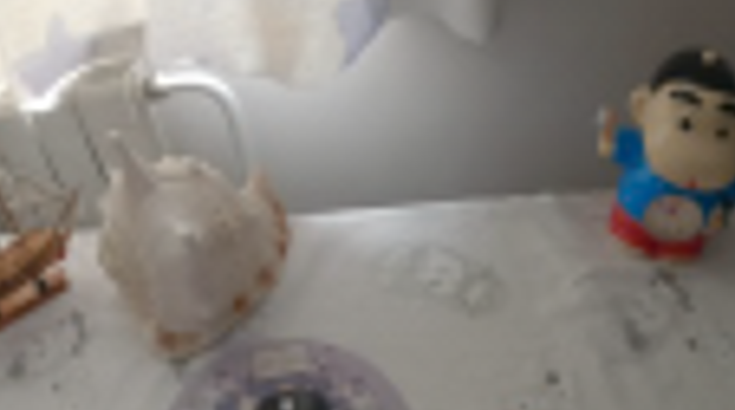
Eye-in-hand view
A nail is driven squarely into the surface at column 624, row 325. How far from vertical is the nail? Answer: Around 0°.
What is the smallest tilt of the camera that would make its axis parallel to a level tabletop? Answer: Around 44°.
